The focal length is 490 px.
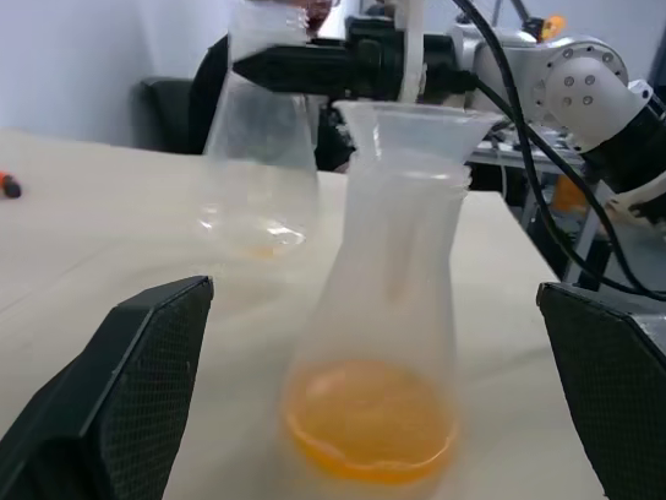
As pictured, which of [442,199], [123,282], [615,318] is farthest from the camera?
[123,282]

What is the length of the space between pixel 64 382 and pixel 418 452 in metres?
0.186

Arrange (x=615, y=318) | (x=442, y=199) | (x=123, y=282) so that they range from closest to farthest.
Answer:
(x=615, y=318) → (x=442, y=199) → (x=123, y=282)

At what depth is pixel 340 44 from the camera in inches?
10.86

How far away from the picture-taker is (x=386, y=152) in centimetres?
16.7

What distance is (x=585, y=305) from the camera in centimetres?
8.0

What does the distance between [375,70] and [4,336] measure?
10.82 inches

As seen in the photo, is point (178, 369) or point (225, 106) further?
point (225, 106)

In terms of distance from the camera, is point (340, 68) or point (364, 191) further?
point (340, 68)

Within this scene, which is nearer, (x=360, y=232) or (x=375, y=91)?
(x=360, y=232)

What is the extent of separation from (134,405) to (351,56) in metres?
0.242

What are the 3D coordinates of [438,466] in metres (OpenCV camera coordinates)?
(0.051, 0.103, 0.225)

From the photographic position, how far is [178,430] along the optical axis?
8.0 centimetres

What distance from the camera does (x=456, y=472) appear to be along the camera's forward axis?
22.3cm

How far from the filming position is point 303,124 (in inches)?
12.23

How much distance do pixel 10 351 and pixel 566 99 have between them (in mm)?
365

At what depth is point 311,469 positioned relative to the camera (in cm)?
21.7

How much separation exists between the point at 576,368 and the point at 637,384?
0.67 inches

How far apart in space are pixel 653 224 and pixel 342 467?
0.261m

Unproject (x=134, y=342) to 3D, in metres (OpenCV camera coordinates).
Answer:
(-0.028, 0.013, 0.067)

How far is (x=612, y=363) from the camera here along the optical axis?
72 millimetres

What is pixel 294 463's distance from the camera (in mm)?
220

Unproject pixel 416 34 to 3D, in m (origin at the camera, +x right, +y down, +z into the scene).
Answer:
(0.046, -0.117, 0.264)
